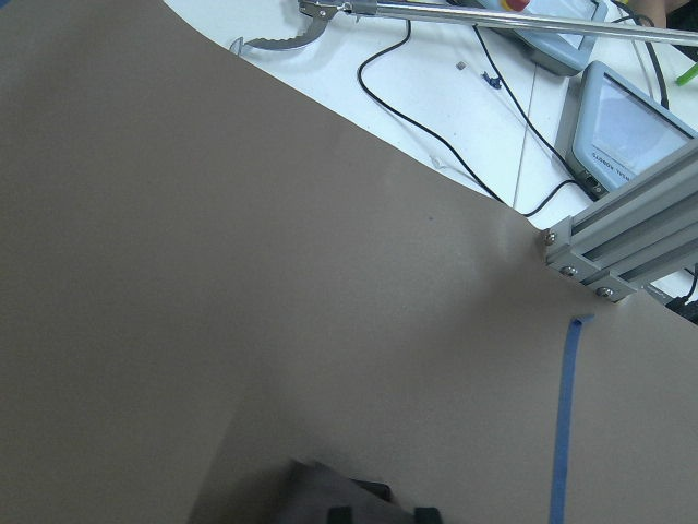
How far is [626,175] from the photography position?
59.7 cm

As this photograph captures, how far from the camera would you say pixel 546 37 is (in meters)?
0.65

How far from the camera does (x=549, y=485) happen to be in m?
0.29

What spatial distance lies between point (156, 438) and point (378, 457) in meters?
0.11

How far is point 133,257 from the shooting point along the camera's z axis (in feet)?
0.81

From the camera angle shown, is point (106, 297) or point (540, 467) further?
point (540, 467)

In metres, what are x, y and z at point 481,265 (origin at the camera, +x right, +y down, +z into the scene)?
(0.087, 0.001, 0.336)

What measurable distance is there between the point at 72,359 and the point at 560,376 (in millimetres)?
276

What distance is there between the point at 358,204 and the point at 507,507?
0.19m

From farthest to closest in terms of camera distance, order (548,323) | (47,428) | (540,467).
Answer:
(548,323) → (540,467) → (47,428)

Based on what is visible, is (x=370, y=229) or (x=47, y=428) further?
(x=370, y=229)

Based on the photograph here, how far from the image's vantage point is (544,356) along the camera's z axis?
1.065 feet

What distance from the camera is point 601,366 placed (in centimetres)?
34.2

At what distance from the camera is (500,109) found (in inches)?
23.71

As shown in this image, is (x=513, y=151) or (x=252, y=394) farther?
(x=513, y=151)

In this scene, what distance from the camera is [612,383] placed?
339 mm

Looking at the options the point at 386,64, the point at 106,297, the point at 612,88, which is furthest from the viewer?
the point at 612,88

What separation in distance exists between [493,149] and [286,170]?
1.097ft

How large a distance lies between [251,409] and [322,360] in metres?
0.04

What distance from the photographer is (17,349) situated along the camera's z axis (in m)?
0.21

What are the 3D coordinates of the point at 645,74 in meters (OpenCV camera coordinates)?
(0.468, -0.301, 0.800)

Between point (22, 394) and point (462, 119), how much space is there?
49.3 centimetres

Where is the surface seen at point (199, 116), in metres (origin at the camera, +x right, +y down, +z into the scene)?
(-0.088, -0.087, 0.295)
